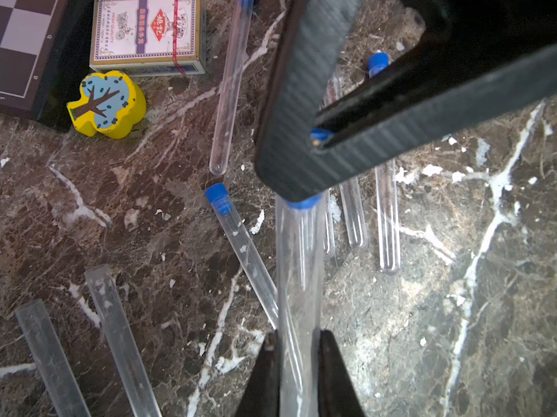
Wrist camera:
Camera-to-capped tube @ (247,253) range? 7.5 inches
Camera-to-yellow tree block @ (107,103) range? 8.0 inches
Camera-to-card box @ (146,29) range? 8.1 inches
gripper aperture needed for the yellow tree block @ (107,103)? 2.3 inches
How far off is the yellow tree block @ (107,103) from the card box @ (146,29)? 2.5 inches
